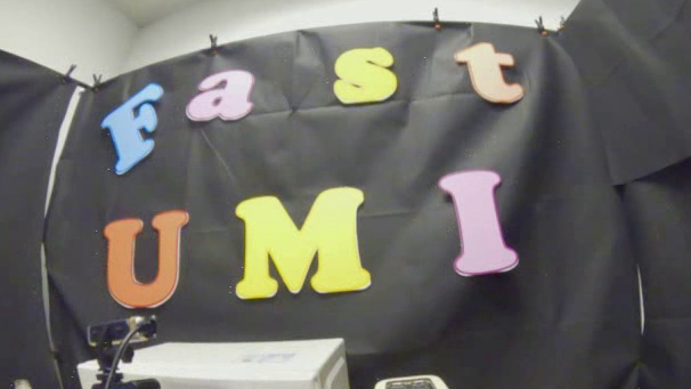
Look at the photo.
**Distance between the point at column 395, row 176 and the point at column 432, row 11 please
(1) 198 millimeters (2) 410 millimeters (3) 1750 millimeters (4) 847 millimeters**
(4)

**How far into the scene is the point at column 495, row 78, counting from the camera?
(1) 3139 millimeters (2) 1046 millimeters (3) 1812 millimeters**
(2)

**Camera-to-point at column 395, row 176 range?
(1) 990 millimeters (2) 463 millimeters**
(1)

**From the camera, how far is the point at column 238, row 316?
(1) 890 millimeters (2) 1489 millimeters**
(1)

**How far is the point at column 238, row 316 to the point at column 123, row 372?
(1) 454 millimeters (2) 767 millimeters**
(1)

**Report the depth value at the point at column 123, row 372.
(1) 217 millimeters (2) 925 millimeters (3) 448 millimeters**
(3)

